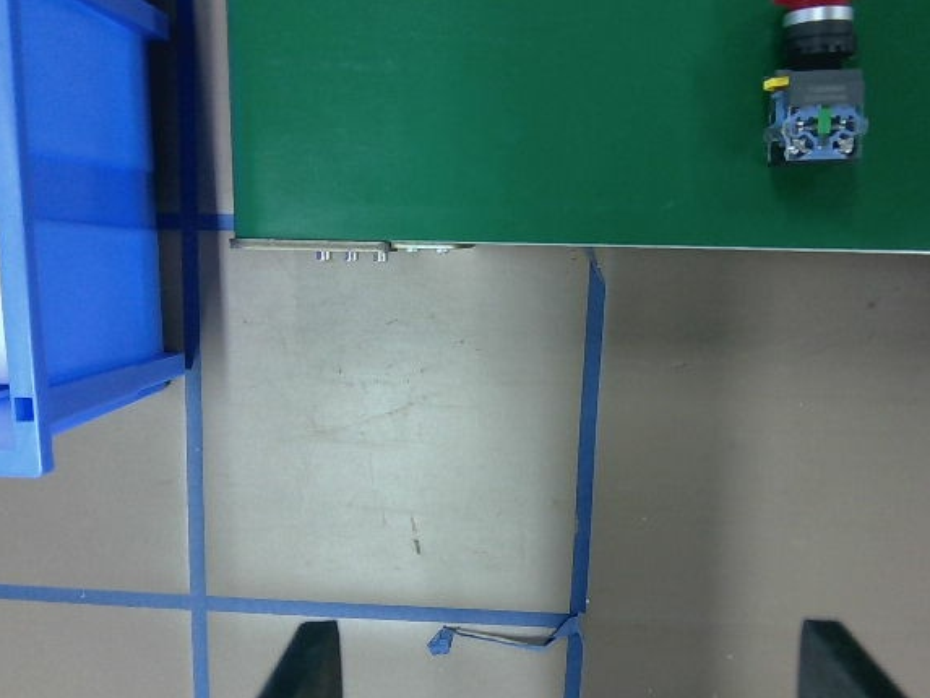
To aim straight at the blue bin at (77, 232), how far up or down in the end effector's frame should the gripper travel (cm)? Tell me briefly.
Moving 9.7 cm up aligns it.
From where this photo was taken, how far away is the blue bin (cm)? Tell me briefly.
Somewhere near 35.8 cm.
To get my fingers lined up with the blue bin, which way and how far do I move sideways (cm)? Tell me briefly.
22.4 cm to the left.
